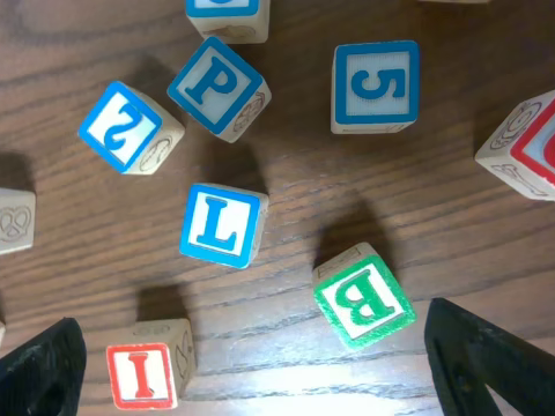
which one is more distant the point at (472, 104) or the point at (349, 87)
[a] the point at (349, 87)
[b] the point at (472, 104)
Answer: b
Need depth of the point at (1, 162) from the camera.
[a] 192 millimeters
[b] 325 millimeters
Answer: a
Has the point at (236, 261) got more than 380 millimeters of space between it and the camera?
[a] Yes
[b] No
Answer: b
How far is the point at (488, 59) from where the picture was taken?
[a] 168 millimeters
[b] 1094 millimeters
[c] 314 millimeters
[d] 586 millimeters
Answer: a
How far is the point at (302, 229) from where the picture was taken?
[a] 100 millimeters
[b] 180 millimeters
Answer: b
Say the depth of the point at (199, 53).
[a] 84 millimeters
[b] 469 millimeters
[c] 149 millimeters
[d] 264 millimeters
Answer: c
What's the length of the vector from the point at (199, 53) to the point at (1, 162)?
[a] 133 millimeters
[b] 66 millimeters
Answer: a
